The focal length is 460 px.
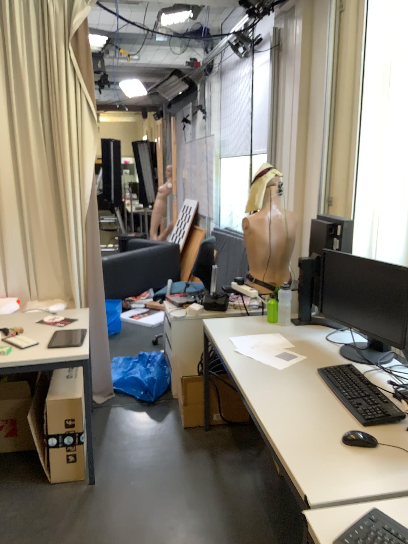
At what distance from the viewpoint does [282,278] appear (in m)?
2.93

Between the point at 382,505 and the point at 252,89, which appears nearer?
the point at 382,505

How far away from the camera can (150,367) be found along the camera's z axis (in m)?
3.44

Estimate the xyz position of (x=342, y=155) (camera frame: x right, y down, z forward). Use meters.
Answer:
(0.84, -0.67, 2.76)

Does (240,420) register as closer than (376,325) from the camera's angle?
No

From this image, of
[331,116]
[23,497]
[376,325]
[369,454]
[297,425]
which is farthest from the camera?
[331,116]

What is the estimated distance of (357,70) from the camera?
2604 mm

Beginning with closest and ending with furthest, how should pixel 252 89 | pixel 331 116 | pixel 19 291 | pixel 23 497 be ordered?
pixel 23 497, pixel 331 116, pixel 19 291, pixel 252 89

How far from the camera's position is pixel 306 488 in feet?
4.24

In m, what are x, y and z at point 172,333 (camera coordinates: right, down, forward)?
(-0.23, 0.49, 3.33)

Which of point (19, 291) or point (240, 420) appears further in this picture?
point (19, 291)

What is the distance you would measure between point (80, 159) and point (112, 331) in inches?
78.5

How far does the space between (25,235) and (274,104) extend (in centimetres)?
217

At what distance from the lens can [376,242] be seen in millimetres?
2881

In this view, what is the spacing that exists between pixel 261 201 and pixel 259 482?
1626 mm

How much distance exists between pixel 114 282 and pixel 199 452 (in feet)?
8.66

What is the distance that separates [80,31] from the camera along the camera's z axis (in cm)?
283

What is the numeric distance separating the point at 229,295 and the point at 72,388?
1258 mm

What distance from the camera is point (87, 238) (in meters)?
3.04

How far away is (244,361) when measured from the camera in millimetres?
2139

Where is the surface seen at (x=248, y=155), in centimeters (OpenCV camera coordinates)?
(48, -117, 481)

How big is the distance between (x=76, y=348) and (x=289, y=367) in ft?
3.55

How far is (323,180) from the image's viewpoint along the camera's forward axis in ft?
10.2
